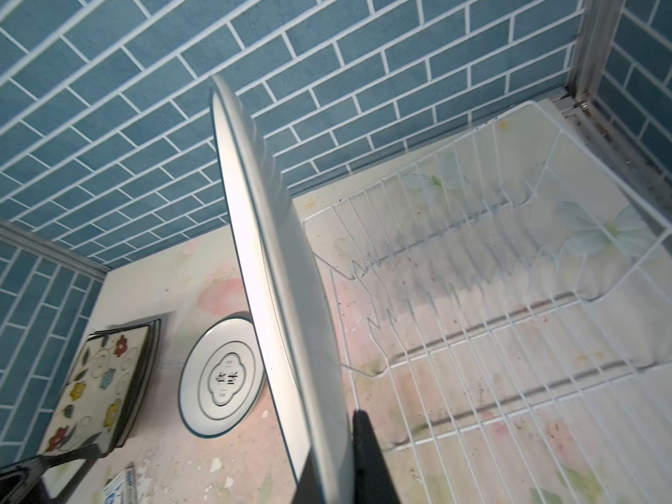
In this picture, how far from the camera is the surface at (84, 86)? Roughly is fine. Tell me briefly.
Roughly 47cm from the viewpoint.
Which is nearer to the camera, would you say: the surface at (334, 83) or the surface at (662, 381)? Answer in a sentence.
The surface at (662, 381) is closer to the camera.
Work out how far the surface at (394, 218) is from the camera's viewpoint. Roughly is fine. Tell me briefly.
50cm, roughly.
